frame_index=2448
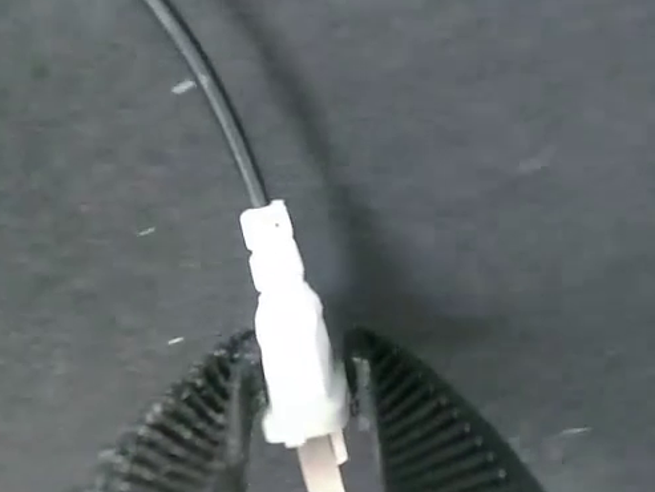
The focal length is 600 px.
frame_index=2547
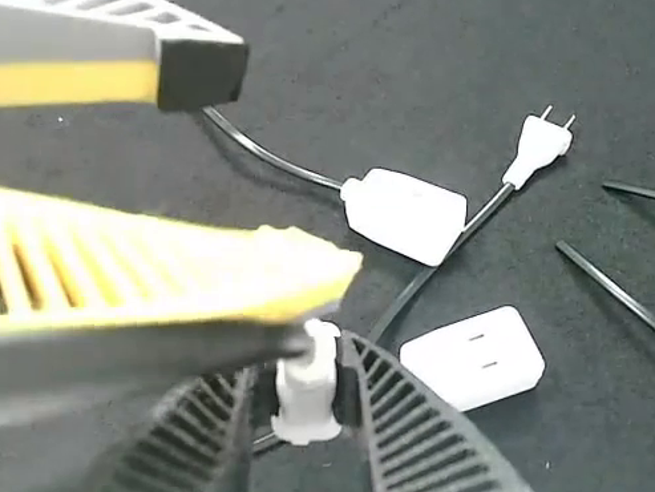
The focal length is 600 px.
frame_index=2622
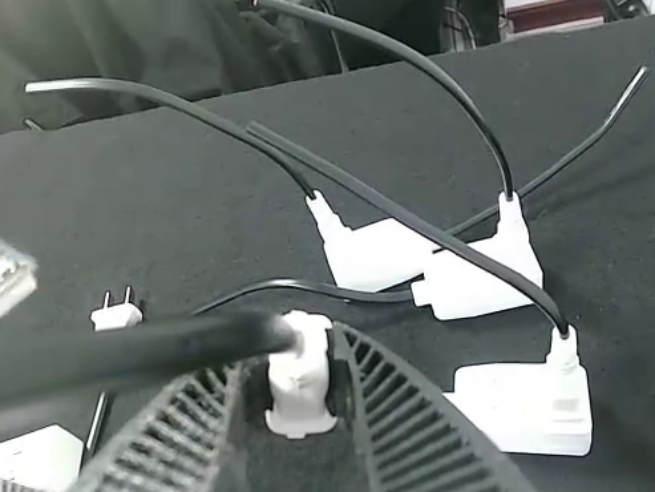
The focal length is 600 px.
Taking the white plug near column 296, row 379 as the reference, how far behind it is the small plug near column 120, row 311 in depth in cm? 20.2 centimeters
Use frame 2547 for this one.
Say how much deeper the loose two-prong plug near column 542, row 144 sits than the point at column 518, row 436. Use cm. 6.5 centimeters
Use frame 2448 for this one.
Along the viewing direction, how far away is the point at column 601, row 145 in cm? 11.2 centimeters
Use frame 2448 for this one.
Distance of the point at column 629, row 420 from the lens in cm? 14.0 centimeters
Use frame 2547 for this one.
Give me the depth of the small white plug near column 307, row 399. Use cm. 11.8 centimeters
